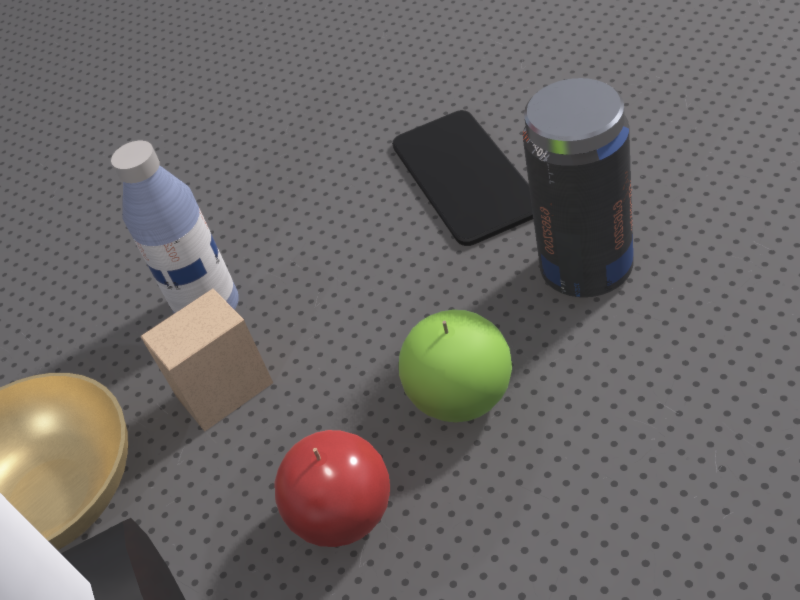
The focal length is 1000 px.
- the jar seen at 580,186 distance to camera: 64.7 centimetres
- the bottle seen at 170,229 distance to camera: 71.2 centimetres
- the box seen at 208,358 depth from viewpoint: 68.2 centimetres
- the phone seen at 465,177 z distance from camera: 83.5 centimetres
- point 474,158 z distance from camera: 84.9 centimetres
- camera-to-point 101,297 distance: 83.5 centimetres
